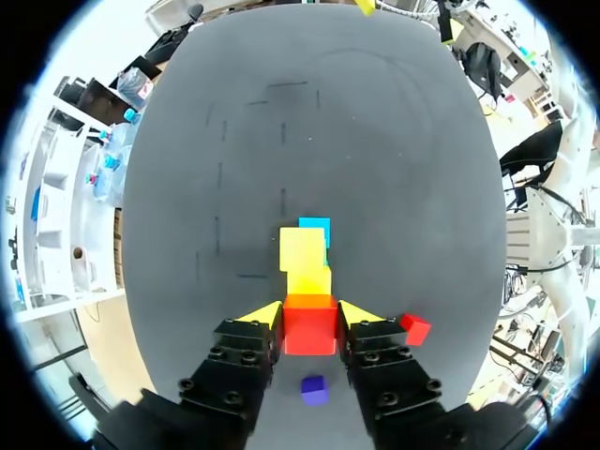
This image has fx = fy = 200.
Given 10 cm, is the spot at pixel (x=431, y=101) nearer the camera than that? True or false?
false
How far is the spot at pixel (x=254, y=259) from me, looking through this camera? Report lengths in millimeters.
Depth: 224 mm.
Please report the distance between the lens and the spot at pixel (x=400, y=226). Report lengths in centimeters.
Roughly 22.2 cm from the viewpoint.
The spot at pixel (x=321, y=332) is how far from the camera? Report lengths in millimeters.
Approximately 104 mm.
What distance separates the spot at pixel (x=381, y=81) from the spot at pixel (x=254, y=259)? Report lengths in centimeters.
About 32.3 cm.
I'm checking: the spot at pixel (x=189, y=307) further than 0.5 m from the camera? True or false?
false
